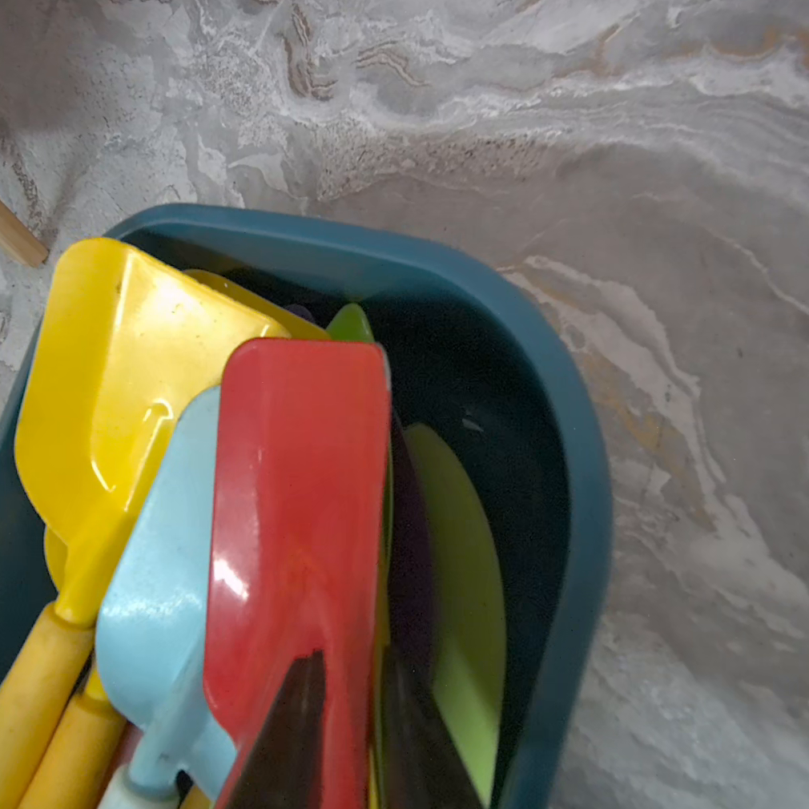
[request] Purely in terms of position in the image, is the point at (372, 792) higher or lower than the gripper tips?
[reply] lower
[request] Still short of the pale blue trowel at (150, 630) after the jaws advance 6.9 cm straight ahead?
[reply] no
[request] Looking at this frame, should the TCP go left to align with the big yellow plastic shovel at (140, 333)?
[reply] yes
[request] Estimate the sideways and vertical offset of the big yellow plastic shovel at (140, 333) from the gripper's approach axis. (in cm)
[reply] 6.0 cm to the left and 3.3 cm up
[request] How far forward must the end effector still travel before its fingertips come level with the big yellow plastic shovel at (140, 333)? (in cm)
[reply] 7.3 cm
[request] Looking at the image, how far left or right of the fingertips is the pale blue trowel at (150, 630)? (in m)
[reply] 0.052 m to the left
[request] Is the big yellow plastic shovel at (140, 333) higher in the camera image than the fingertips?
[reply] yes
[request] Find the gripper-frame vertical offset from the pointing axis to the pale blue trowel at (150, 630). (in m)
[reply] 0.024 m down
